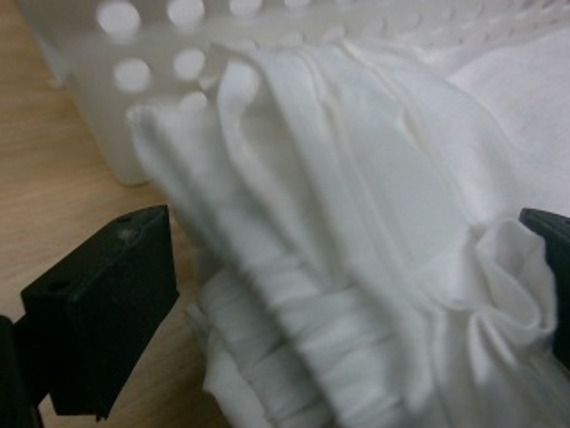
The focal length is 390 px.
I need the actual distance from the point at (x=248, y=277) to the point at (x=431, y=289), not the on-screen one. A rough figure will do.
4 cm.
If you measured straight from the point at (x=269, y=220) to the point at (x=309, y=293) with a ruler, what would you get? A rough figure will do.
2 cm.
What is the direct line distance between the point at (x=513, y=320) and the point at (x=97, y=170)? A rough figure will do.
14 cm.
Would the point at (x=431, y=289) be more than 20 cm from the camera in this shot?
No.
